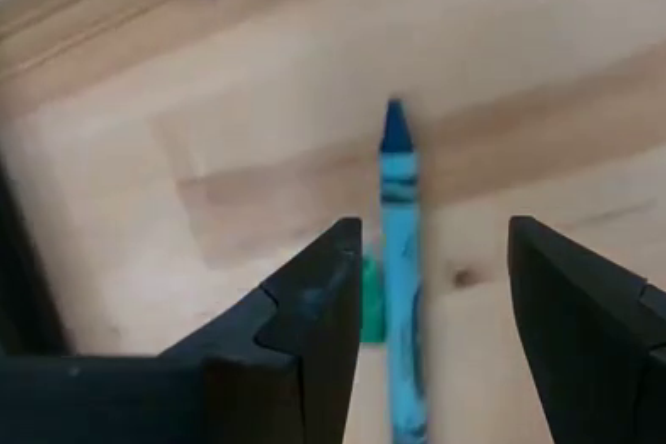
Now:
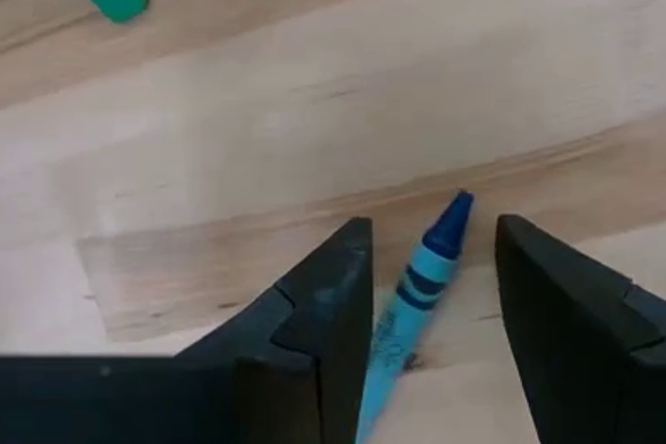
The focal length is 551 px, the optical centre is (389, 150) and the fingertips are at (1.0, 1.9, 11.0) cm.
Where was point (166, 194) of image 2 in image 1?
[248, 136]
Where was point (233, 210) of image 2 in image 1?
[302, 147]
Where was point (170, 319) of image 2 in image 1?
[257, 246]
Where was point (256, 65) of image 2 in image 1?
[320, 21]
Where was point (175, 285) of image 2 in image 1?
[259, 215]
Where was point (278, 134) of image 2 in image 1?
[339, 80]
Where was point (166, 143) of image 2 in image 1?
[248, 93]
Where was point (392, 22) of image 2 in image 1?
out of view
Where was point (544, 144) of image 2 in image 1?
[577, 72]
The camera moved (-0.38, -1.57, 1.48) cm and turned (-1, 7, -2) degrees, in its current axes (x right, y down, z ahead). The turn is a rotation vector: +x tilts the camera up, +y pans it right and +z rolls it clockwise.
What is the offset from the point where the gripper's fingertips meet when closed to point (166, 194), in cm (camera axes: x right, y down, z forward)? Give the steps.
Match in image 1: (248, 136)
Lens distortion: small
With the camera's turn undone = (248, 136) rotated by (1, -7, 2) degrees = (174, 119)
Disparity in y = 119 − 194 = -75 px
Pixels from centre = 119 − 150 = -31 px
Depth = (focal length × move down − pixels from centre × move ahead) / disparity = (551 × (-1.57) − (-31) × 1.48) / (-75) = (-865.07 − (-45.88)) / (-75) = -819.19 / (-75) = 10.9 cm
Right of the camera = (x − centre x) × depth / focal length = (166 − 389) × 10.9 / 551 = -4.4 cm
Down from the camera = (y − centre y) × depth / focal length = (194 − 150) × 10.9 / 551 = 0.9 cm
From the fingertips = (right, down, depth) − fingertips = (-4.4, 0.9, 10.9) − (1.0, 1.9, 11.0) = (-5.4, -1.0, -0.1) cm
If I closed now, would that point be between the fingertips? no
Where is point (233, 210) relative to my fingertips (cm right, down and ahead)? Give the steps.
Match in image 1: (302, 147)
Lens distortion: small
With the camera's turn undone = (302, 147) rotated by (1, -7, 2) degrees = (232, 133)
Disparity in y = 133 − 210 = -77 px
Pixels from centre = 133 − 150 = -17 px
Depth = (focal length × move down − pixels from centre × move ahead) / disparity = (551 × (-1.57) − (-17) × 1.48) / (-77) = (-865.07 − (-25.16)) / (-77) = -839.91 / (-77) = 10.9 cm
Right of the camera = (x − centre x) × depth / focal length = (233 − 389) × 10.9 / 551 = -3.1 cm
Down from the camera = (y − centre y) × depth / focal length = (210 − 150) × 10.9 / 551 = 1.2 cm
From the fingertips = (right, down, depth) − fingertips = (-3.1, 1.2, 10.9) − (1.0, 1.9, 11.0) = (-4.1, -0.7, -0.1) cm
If I closed now, would that point be between the fingertips? maybe
